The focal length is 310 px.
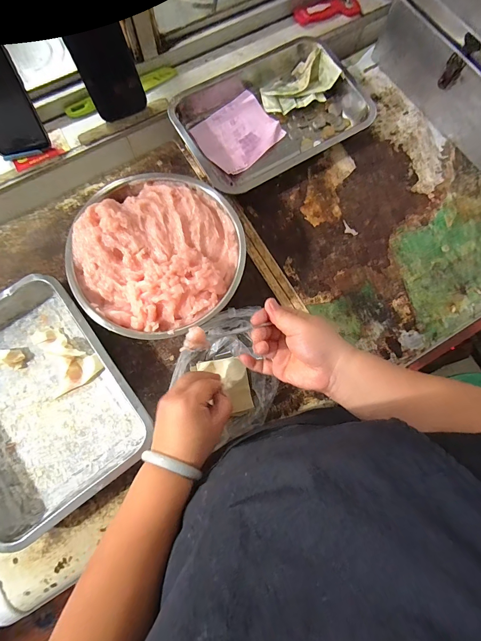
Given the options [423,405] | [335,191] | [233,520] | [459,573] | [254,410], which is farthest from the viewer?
[335,191]

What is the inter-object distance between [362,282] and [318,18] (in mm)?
500

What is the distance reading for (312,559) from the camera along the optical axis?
18.6 cm

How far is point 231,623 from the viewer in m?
0.173

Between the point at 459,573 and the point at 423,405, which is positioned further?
the point at 423,405

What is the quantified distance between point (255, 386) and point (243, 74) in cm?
55.1

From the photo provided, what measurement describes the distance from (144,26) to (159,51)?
4.2 cm

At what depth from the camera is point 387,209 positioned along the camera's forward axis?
0.537 metres

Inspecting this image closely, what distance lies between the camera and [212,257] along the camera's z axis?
17.22 inches

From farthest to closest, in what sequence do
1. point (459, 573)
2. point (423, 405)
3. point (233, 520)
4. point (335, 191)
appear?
point (335, 191) → point (423, 405) → point (233, 520) → point (459, 573)

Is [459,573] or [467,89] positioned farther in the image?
[467,89]

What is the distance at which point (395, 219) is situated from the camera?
53.3 centimetres

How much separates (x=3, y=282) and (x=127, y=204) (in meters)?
0.257

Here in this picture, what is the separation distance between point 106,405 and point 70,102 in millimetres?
490

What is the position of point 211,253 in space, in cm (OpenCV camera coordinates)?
(-4.1, -9.3, 43.6)

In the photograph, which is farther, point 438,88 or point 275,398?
point 438,88

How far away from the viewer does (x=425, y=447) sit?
0.208 metres

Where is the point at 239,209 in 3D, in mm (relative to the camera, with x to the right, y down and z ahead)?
(-2, -189, 531)

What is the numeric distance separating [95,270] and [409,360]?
19.14 inches

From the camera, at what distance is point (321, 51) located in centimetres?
53.1

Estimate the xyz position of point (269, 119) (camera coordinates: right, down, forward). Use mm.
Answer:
(51, -359, 559)

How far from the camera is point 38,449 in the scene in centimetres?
45.1

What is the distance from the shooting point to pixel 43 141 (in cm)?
49.3
